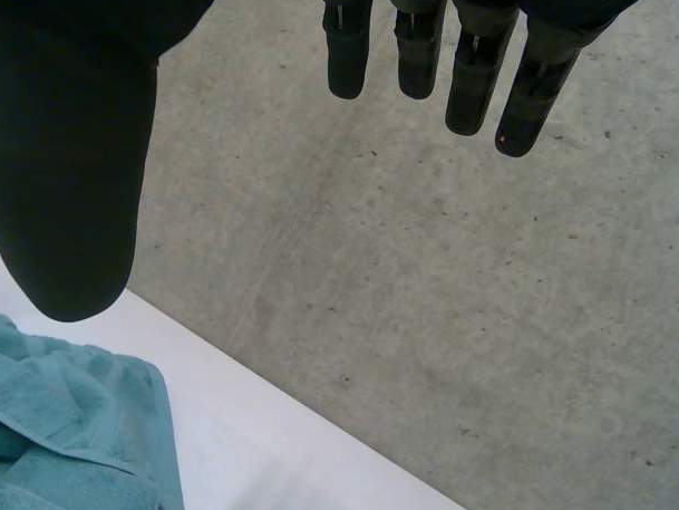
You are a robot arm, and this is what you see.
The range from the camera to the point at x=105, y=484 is 32.8 cm.
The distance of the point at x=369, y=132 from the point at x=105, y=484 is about 57.9 cm.
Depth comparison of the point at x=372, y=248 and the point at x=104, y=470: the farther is the point at x=372, y=248.
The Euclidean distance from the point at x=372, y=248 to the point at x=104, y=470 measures 47.9 cm.
